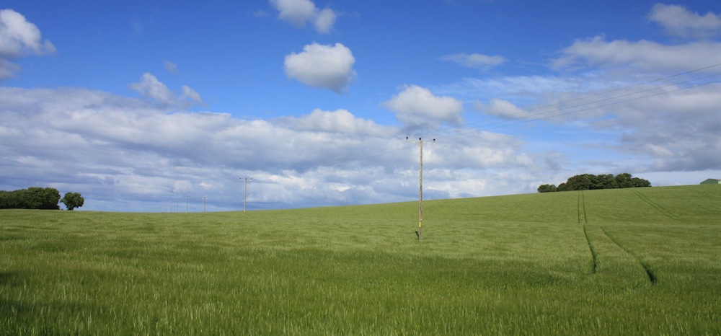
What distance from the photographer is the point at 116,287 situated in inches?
404

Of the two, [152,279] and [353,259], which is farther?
[353,259]

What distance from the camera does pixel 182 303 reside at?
8.91 meters

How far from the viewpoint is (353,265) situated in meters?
18.8

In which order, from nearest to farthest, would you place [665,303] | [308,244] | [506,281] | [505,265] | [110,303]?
[110,303]
[665,303]
[506,281]
[505,265]
[308,244]

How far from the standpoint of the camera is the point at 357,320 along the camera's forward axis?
26.1 ft

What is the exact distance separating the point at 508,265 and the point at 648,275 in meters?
5.56

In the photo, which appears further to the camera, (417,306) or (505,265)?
(505,265)

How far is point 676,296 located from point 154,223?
44.3m

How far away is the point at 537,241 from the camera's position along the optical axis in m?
36.3

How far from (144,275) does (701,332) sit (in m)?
12.8

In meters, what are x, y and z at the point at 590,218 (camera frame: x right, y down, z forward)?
(35.94, 7.96, 71.56)

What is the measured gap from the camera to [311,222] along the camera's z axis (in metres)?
60.7

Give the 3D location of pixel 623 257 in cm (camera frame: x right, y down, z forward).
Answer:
(1477, 505, 2570)

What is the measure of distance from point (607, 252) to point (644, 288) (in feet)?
48.2

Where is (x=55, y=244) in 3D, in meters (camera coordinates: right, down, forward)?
(-14.67, 3.70, 22.02)

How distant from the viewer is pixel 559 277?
17.1 meters

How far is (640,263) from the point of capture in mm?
23203

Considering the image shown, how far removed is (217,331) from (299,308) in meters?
2.25

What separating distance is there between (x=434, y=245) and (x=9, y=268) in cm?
2446

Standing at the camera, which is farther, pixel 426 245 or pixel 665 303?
pixel 426 245

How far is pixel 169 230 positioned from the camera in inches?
1489

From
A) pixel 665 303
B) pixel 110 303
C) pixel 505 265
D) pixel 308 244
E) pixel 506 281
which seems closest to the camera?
pixel 110 303
